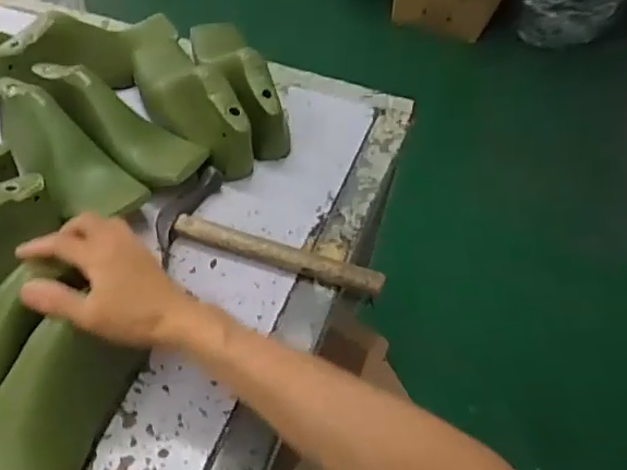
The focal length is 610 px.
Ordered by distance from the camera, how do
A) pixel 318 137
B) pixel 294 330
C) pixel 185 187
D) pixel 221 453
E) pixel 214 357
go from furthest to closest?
1. pixel 318 137
2. pixel 185 187
3. pixel 294 330
4. pixel 221 453
5. pixel 214 357

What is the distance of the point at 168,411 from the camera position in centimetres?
48.2

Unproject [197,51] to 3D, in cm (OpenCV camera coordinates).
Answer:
(-15.1, -23.7, 77.4)

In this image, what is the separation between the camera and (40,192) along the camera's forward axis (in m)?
0.546

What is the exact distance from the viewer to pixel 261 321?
551mm

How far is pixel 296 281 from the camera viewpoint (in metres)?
0.584

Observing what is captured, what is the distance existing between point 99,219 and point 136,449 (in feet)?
0.612

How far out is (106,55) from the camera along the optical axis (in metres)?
0.744

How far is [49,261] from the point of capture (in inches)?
18.00

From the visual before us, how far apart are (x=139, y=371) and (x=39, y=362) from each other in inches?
3.93

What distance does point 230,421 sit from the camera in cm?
48.4

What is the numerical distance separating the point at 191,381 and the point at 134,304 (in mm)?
104

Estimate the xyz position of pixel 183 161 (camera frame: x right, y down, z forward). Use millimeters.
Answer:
(-135, -76, 618)

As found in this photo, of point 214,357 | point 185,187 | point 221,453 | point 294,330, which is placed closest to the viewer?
point 214,357

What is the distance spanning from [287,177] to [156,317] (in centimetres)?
30.2

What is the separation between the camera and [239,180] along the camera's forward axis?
67.2 cm

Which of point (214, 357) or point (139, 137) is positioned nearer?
point (214, 357)

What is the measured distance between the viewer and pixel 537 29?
263.7cm

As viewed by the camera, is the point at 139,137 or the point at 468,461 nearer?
the point at 468,461

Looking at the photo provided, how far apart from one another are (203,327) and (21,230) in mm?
228

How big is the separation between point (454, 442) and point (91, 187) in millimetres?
426

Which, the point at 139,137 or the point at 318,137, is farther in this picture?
the point at 318,137

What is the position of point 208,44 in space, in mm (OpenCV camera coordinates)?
(-136, -246, 772)
